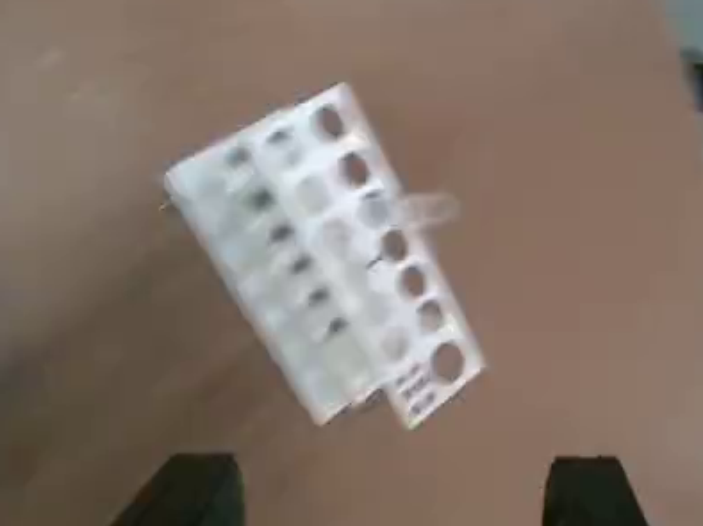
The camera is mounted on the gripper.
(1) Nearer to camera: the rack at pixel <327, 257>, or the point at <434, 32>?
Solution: I'd say the rack at pixel <327, 257>.
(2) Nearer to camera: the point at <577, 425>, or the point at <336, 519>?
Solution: I'd say the point at <336, 519>.
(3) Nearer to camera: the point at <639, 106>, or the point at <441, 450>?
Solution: I'd say the point at <441, 450>.
